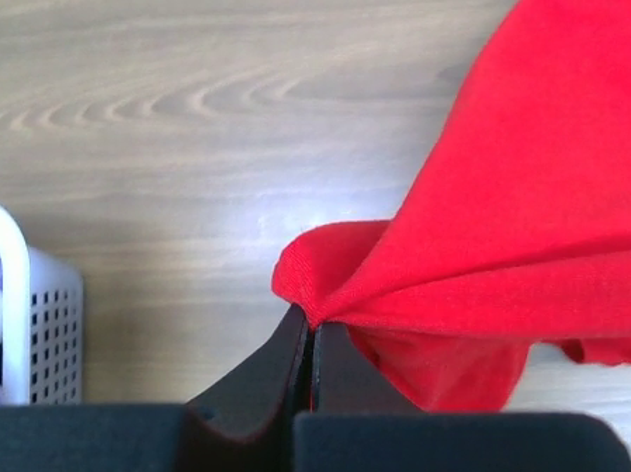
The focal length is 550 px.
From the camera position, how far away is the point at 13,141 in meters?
0.394

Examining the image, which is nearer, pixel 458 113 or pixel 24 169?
pixel 458 113

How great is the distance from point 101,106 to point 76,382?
184 mm

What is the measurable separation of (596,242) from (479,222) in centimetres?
6.0

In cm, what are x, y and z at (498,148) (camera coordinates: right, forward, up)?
(10.0, 29.8, 4.8)

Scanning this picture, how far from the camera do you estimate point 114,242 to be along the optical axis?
14.71 inches

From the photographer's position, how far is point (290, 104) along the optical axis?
13.83 inches

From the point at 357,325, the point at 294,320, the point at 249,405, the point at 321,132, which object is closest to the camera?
the point at 249,405

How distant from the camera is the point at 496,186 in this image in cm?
29.4

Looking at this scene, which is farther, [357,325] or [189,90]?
[189,90]

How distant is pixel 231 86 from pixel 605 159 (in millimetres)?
229

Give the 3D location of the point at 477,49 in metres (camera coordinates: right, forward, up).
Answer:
(0.097, 0.328, 0.112)

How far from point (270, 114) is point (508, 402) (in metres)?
0.228

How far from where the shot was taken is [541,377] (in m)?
0.313

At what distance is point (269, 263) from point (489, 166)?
146mm

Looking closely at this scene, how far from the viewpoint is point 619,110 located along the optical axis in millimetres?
292

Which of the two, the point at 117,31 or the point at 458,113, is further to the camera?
the point at 117,31

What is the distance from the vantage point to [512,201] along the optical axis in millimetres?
291

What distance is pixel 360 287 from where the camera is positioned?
15.7cm

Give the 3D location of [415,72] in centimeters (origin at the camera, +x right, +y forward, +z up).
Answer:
(6.1, 33.5, 10.0)

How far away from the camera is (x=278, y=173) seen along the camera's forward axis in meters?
0.351

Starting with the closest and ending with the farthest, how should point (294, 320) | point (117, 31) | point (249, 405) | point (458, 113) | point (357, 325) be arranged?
1. point (249, 405)
2. point (294, 320)
3. point (357, 325)
4. point (458, 113)
5. point (117, 31)

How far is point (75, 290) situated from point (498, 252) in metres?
0.260
